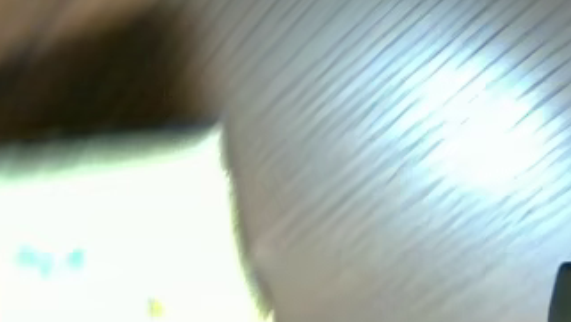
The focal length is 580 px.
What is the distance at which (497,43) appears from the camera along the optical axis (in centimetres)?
16.3

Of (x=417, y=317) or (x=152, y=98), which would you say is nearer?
(x=152, y=98)

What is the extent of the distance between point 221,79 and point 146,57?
23 millimetres

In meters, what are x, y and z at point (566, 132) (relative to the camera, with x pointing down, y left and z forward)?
(-0.009, -0.084, 0.178)

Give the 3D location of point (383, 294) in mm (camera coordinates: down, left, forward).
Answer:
(50, -36, 224)

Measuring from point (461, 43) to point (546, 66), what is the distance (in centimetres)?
2.5

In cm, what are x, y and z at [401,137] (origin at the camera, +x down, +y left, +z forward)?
(-0.7, -3.6, 18.3)

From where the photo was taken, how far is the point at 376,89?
0.173 m

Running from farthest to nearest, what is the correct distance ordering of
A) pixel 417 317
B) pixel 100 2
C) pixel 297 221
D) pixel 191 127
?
pixel 417 317, pixel 297 221, pixel 191 127, pixel 100 2

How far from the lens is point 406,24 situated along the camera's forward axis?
0.526ft

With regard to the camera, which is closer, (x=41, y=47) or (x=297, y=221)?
(x=41, y=47)

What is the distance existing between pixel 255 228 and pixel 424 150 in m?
0.065

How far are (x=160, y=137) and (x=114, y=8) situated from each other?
4.6 cm

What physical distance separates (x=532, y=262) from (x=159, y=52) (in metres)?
0.147

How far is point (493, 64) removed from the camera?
16.6 centimetres

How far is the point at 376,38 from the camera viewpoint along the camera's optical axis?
16.3 centimetres

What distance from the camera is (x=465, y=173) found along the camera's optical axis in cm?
18.9

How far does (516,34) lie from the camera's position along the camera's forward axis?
16.0 cm

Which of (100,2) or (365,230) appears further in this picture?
(365,230)

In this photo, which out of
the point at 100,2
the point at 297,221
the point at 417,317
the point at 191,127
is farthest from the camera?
the point at 417,317

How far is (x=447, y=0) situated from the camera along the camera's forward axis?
0.156 metres

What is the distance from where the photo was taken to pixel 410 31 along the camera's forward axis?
162 mm
